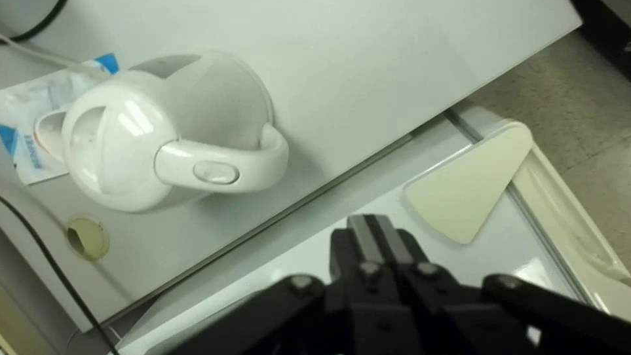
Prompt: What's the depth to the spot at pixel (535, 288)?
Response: About 12.5 cm from the camera.

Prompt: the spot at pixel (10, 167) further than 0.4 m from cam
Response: yes

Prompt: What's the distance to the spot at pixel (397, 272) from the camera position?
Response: The camera is 13.5 cm from the spot at pixel (397, 272).

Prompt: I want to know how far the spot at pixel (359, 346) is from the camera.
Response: Depth: 9.3 cm.

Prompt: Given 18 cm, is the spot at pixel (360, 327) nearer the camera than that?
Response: yes

